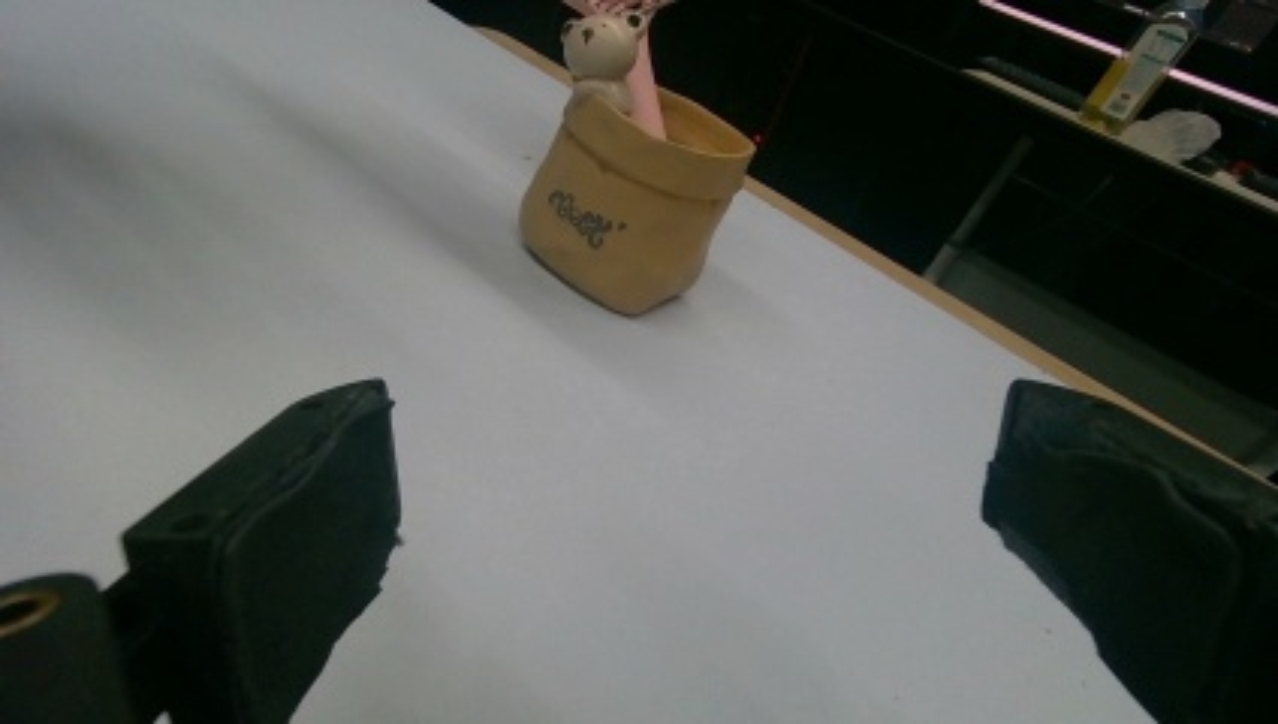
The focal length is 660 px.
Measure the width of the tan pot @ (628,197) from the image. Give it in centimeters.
It's about 7.6cm across.
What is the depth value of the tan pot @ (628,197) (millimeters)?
About 252mm from the camera.
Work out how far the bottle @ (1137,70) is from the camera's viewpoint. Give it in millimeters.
It's 1028mm away.
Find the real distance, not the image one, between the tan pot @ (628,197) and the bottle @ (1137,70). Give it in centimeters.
They're about 117.9cm apart.
